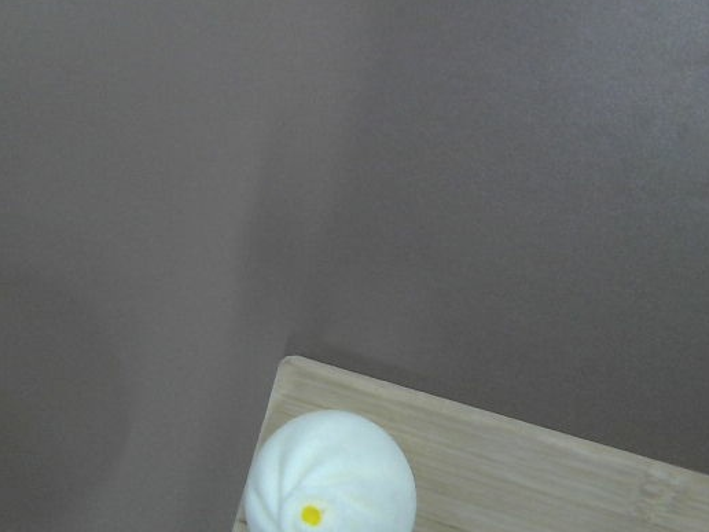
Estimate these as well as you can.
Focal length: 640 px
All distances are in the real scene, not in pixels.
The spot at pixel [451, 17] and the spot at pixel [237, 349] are 17 centimeters apart.
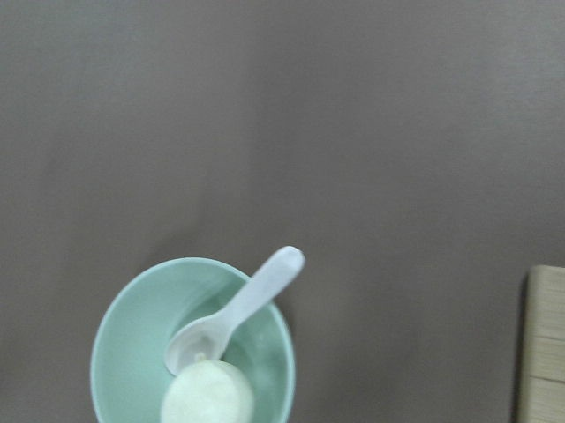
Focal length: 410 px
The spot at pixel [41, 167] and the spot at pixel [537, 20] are 42 centimeters apart.
